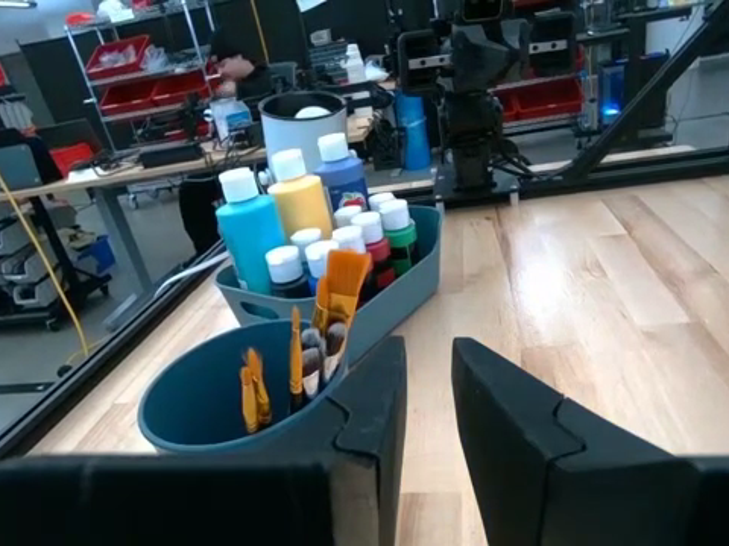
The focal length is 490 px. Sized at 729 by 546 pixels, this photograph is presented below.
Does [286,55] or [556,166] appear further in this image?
[286,55]

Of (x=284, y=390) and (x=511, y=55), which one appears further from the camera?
(x=511, y=55)

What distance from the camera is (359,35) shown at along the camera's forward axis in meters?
4.387

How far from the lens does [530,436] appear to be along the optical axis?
0.204ft

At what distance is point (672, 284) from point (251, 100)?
234.7cm

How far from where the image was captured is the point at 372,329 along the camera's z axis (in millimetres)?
414

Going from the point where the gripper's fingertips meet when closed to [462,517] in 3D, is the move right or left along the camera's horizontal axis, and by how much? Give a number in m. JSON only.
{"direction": "right", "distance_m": 0.038}

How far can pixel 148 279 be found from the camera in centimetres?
295.8

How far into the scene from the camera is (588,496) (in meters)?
0.047

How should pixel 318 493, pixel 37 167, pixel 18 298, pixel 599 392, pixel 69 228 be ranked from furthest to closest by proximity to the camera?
1. pixel 69 228
2. pixel 18 298
3. pixel 37 167
4. pixel 599 392
5. pixel 318 493

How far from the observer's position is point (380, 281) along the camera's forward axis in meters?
0.442

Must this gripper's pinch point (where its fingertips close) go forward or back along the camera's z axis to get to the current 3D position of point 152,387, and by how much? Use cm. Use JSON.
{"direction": "forward", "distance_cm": 10.3}

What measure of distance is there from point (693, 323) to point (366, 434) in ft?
1.319

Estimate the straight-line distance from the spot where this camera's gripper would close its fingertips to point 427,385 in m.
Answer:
0.272

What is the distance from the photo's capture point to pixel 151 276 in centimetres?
307.5

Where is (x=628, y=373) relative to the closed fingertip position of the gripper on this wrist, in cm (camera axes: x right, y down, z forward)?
(17.1, 5.1, 22.7)

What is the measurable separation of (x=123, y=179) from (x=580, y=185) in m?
2.085

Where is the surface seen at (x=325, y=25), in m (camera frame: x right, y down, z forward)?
(-0.346, -2.232, 4.437)

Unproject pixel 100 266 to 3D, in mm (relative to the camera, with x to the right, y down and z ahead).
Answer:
(-1668, -42, 3172)

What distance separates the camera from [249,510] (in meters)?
0.036

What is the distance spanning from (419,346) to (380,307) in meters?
0.048

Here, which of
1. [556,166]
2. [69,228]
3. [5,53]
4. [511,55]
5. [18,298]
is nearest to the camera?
[511,55]

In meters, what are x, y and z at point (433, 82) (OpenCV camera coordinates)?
(0.076, -0.210, 0.540)

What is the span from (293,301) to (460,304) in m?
0.178

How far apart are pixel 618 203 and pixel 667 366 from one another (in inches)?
13.61

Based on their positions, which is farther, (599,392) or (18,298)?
(18,298)

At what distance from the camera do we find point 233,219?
1.299 feet
